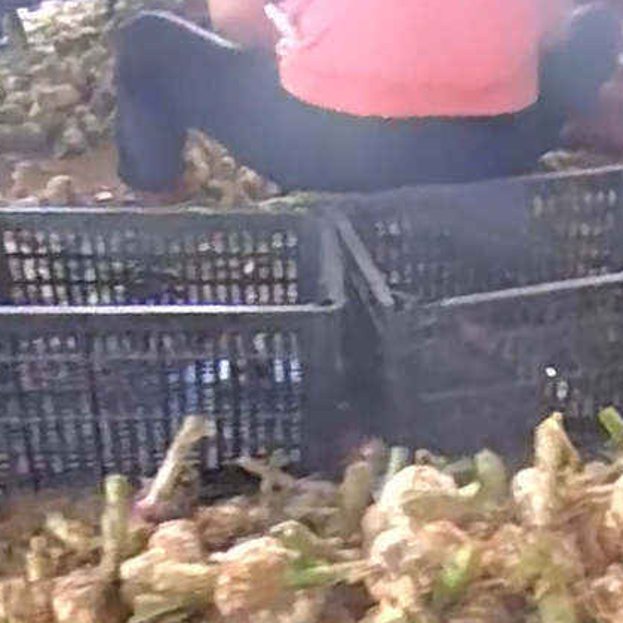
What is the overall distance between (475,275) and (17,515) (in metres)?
0.70

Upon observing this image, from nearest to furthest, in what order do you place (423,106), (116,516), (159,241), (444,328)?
(116,516), (444,328), (159,241), (423,106)

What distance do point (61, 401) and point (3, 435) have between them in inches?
2.89

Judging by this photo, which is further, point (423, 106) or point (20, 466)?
point (423, 106)

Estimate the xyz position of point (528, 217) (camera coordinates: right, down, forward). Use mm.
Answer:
(308, -132, 1331)

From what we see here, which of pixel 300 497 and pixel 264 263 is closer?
pixel 300 497

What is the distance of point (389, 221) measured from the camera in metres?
1.29

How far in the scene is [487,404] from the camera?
1079 millimetres

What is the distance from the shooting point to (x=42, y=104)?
6.964 feet

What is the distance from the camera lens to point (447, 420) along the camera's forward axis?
1.09m

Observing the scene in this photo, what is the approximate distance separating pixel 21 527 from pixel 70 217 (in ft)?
1.25

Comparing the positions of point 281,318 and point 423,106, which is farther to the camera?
point 423,106

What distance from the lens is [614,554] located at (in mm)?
614

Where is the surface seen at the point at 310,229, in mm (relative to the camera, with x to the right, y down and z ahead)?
(1, -100, 1184)

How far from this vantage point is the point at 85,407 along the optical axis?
100.0cm

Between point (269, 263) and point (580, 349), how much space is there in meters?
0.40

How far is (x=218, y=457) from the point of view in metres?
1.03

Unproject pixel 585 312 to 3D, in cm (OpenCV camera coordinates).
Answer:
(30.3, 0.1, 103.1)

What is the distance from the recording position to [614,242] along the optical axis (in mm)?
1306

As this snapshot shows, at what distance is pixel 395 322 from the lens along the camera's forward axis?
1012 millimetres

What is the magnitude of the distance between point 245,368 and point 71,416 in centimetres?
18.7

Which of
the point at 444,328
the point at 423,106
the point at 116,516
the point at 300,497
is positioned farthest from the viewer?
the point at 423,106

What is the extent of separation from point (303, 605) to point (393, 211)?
74.2 cm
